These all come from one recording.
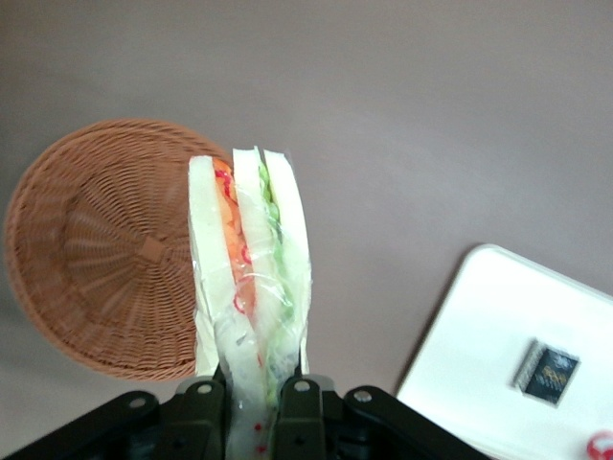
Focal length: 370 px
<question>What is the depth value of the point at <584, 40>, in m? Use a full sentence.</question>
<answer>The camera is separated from the point at <584, 40> by 0.454 m.</answer>
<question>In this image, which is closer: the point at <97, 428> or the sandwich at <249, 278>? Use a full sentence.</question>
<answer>Comparing the point at <97, 428> and the sandwich at <249, 278>, the smaller distance from the camera belongs to the point at <97, 428>.</answer>
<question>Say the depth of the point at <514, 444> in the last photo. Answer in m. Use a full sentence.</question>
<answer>The distance from the camera to the point at <514, 444> in the last photo comes out to 0.530 m.</answer>
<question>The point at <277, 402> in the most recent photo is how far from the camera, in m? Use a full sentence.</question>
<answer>From where the picture was taken, the point at <277, 402> in the most recent photo is about 0.122 m away.</answer>
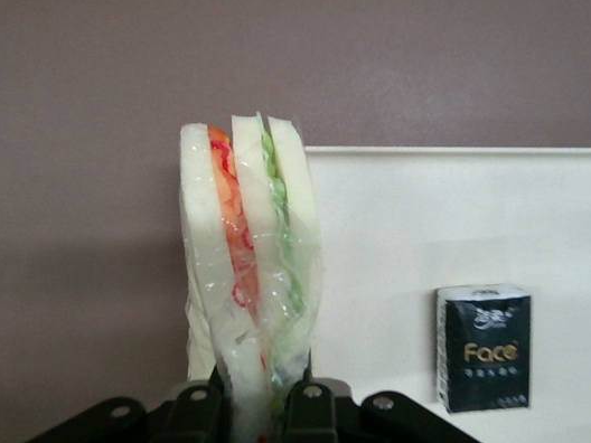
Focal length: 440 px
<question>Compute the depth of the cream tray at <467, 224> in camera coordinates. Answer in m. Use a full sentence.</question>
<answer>The estimated depth of the cream tray at <467, 224> from the camera is 0.281 m.</answer>
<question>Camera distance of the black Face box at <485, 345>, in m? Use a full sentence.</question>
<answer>The camera is separated from the black Face box at <485, 345> by 0.263 m.</answer>
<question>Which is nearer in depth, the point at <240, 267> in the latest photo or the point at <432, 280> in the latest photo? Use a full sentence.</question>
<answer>Between the point at <240, 267> in the latest photo and the point at <432, 280> in the latest photo, the lens is nearest to the point at <240, 267> in the latest photo.</answer>
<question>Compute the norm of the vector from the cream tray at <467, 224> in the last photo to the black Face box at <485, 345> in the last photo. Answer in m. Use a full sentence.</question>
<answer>Going straight from the cream tray at <467, 224> in the last photo to the black Face box at <485, 345> in the last photo covers 0.077 m.</answer>
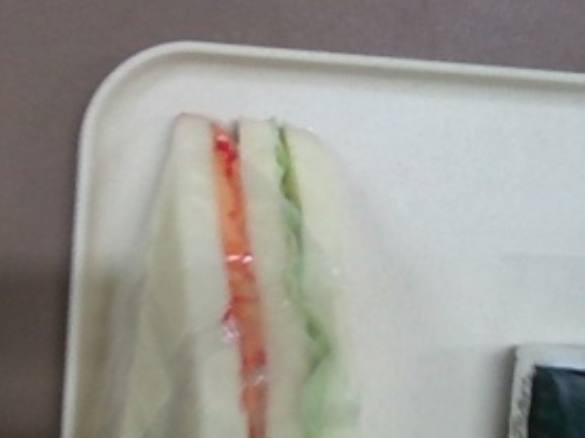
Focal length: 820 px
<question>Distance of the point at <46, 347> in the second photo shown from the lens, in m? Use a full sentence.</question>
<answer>Along the camera's viewing axis, the point at <46, 347> in the second photo shown is 0.286 m out.</answer>
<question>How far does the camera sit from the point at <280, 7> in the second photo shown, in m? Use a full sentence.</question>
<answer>Measured from the camera, the point at <280, 7> in the second photo shown is 0.270 m away.</answer>
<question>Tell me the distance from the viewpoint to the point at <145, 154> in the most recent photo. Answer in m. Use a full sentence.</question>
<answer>The point at <145, 154> in the most recent photo appears at a camera distance of 0.268 m.</answer>
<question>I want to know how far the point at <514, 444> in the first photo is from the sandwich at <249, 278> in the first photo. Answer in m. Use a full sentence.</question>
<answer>The point at <514, 444> in the first photo and the sandwich at <249, 278> in the first photo are 0.582 m apart.</answer>
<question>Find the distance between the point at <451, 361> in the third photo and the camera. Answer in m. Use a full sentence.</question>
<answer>The point at <451, 361> in the third photo appears at a camera distance of 0.284 m.</answer>
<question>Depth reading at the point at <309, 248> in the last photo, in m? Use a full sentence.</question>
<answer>Seen from the camera, the point at <309, 248> in the last photo lies at a depth of 0.254 m.</answer>
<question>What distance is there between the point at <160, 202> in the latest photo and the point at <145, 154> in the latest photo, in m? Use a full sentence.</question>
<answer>In the real scene, the point at <160, 202> in the latest photo and the point at <145, 154> in the latest photo are separated by 0.018 m, point to point.</answer>
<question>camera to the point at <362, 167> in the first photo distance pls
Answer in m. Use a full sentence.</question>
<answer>The distance from the camera to the point at <362, 167> in the first photo is 0.462 m.</answer>
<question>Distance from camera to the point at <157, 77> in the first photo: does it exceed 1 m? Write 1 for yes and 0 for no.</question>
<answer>0</answer>
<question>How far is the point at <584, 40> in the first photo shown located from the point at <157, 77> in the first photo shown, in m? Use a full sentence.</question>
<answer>The real-world distance between the point at <584, 40> in the first photo shown and the point at <157, 77> in the first photo shown is approximately 0.518 m.</answer>
